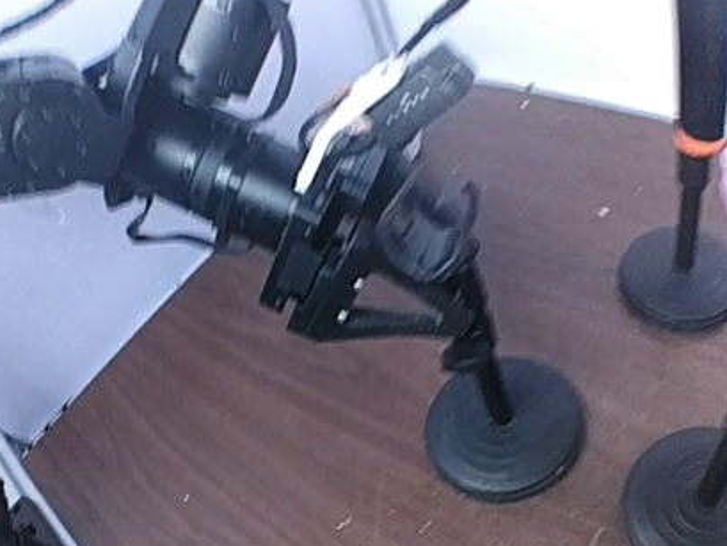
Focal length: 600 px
Taking depth into account, point [233, 289] and point [224, 463] are 7.9 inches apart.
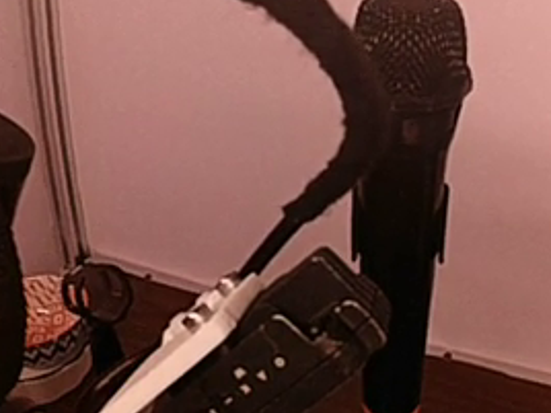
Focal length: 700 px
Taking depth into account, point [403, 301] and point [364, 214] are 2.0 inches apart.
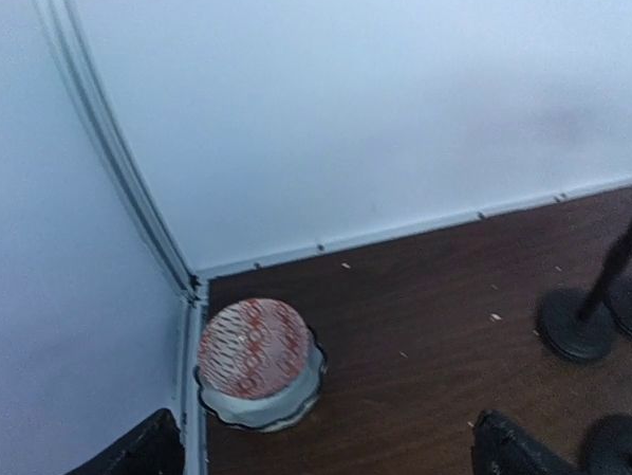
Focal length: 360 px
Taking depth into account, point [73, 310] and point [433, 235] are 18.6 inches apart.
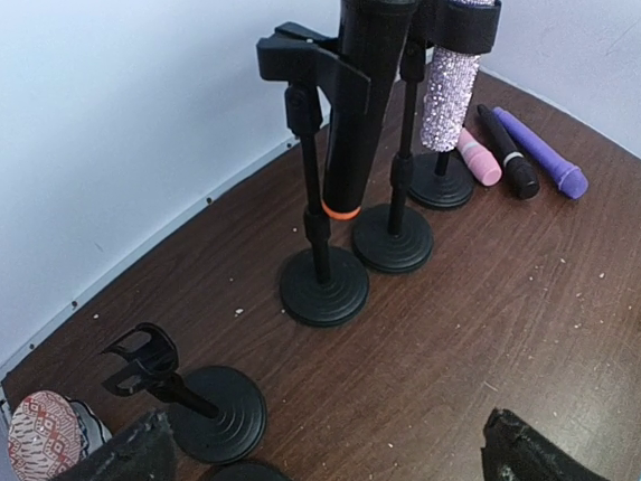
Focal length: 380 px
Taking depth into account, point [361, 421] and point [473, 1] are 15.5 inches apart.
